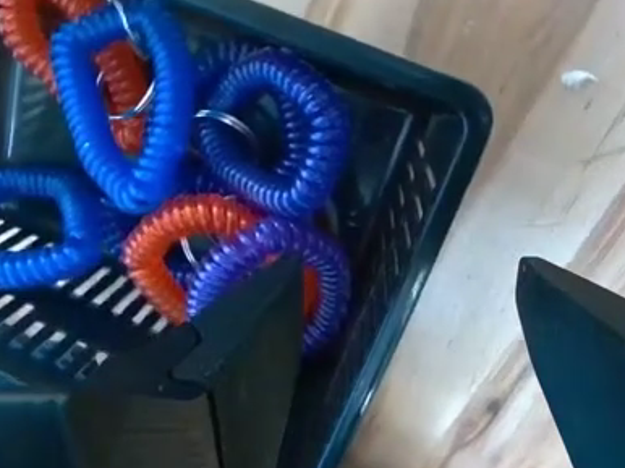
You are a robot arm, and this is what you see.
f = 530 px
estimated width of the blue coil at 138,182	3.5 centimeters
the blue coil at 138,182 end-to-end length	5.3 centimeters
